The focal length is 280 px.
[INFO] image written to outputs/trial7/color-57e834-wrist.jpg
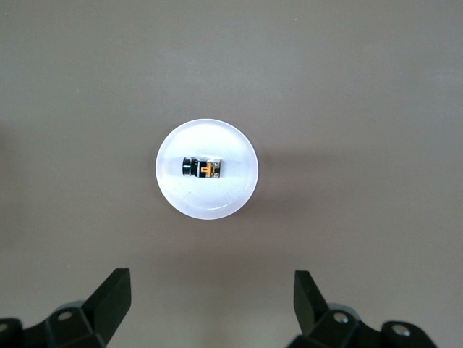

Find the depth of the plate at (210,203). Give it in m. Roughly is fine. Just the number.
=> 0.54
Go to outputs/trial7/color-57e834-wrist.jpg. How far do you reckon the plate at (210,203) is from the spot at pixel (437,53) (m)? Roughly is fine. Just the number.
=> 0.48
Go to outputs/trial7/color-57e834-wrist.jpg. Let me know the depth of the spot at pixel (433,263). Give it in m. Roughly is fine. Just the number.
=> 0.55
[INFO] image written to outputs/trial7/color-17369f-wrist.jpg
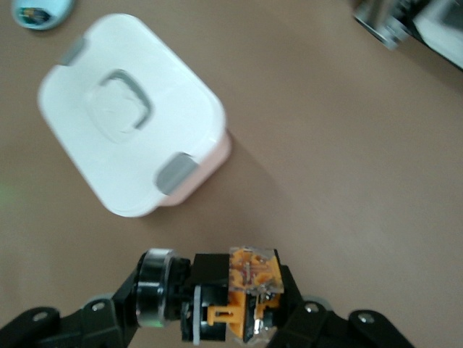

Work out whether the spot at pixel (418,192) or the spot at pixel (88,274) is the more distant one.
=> spot at pixel (88,274)
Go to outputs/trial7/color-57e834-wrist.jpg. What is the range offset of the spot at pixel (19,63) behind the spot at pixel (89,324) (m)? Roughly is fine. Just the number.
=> 0.38
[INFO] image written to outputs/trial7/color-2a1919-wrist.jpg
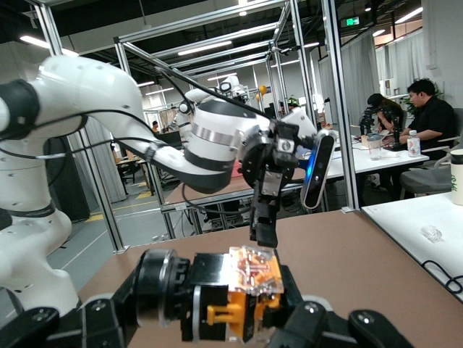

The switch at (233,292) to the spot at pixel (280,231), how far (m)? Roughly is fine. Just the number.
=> 1.14
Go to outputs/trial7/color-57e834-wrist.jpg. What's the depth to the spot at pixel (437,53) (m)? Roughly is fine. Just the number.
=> 0.48
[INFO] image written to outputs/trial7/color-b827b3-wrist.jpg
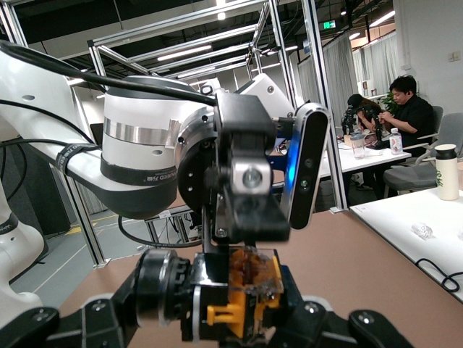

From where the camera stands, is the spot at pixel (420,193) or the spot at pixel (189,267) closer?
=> spot at pixel (189,267)
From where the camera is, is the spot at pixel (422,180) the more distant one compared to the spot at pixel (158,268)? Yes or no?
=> yes
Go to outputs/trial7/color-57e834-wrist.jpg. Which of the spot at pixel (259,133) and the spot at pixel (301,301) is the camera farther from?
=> spot at pixel (259,133)
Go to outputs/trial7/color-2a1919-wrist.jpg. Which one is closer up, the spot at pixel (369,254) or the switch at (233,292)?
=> switch at (233,292)
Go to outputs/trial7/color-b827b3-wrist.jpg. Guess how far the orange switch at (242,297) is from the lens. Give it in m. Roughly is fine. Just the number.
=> 0.11
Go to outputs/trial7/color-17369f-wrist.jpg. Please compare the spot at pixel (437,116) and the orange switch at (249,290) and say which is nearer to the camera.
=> orange switch at (249,290)
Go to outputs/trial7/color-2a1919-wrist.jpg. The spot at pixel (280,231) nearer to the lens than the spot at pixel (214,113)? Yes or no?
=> no
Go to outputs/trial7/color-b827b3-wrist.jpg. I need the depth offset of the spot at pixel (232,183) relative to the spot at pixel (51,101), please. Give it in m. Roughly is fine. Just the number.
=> -0.25
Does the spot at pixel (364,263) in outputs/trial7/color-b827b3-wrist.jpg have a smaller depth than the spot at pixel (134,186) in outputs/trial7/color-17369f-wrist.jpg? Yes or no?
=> no
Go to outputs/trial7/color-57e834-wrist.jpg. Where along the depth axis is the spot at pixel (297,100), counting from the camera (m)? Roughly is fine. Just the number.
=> 0.50
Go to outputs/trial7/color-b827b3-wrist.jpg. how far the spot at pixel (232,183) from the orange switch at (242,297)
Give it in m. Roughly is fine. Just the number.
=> 0.05
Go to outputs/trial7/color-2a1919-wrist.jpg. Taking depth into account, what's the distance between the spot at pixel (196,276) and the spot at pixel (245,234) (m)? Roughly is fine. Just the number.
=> 1.17
